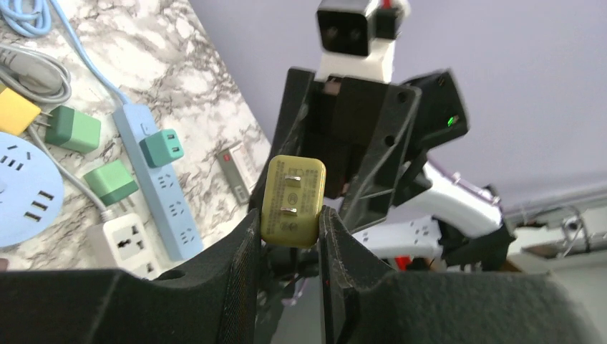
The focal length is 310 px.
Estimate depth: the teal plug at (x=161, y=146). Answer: 40.3 cm
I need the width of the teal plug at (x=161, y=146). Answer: 5.1 cm
